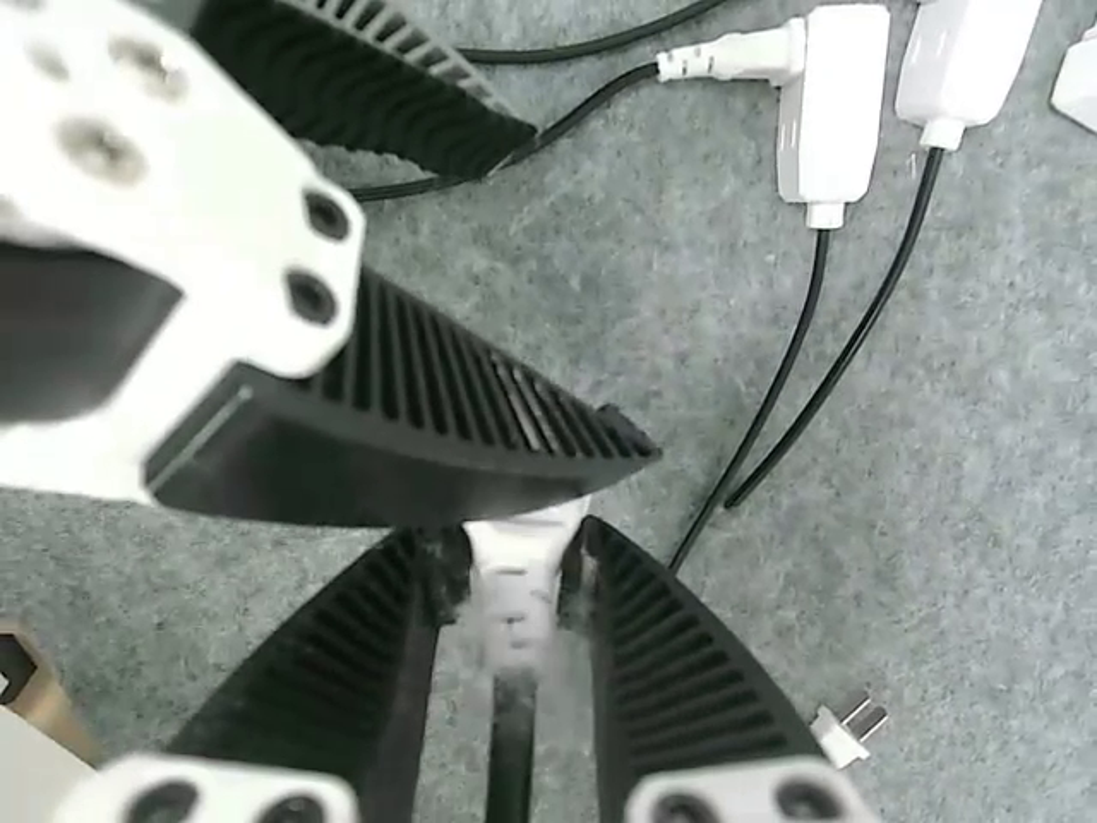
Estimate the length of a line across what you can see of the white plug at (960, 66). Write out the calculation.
Real size ≈ 3.0 cm
Endpoints: (909, 49), (1012, 83)
Apparent size = sqrt((1012 - 909)^2 + (83 - 49)^2) = 108 px
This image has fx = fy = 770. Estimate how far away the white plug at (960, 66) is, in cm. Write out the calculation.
Depth = focal length * real size / apparent size = 770 * 3.0 / 108 = 21.4 cm
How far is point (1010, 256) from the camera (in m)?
0.26
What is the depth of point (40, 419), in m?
0.06
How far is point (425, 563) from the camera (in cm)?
11.4
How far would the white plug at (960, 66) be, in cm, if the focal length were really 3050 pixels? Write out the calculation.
Depth = focal length * real size / apparent size = 3050 * 3.0 / 108 = 84.7 cm
